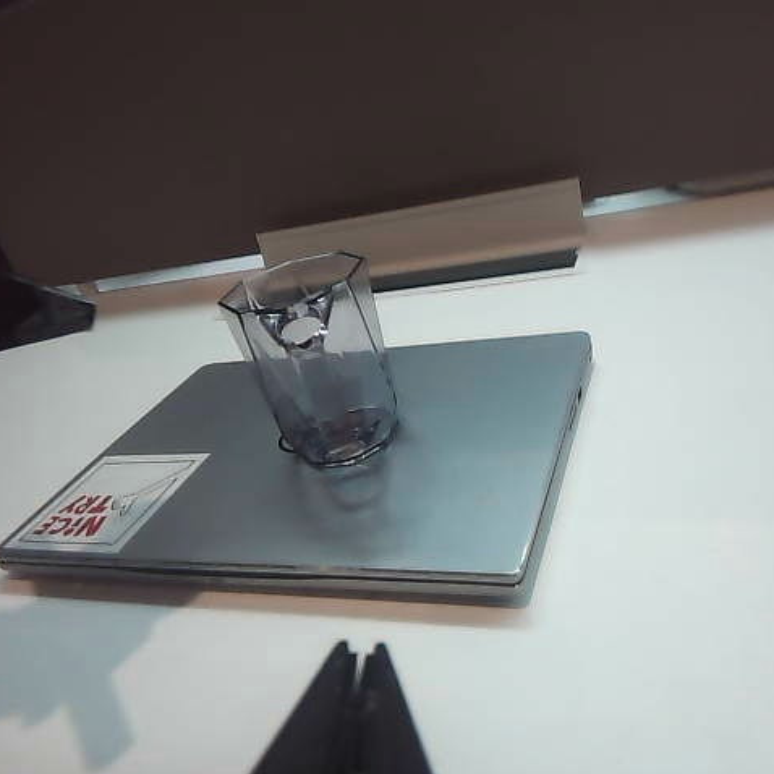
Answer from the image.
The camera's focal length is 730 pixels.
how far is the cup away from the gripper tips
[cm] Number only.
29.5
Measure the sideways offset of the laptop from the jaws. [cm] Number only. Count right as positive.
1.7
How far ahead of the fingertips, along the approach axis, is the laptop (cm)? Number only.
24.3
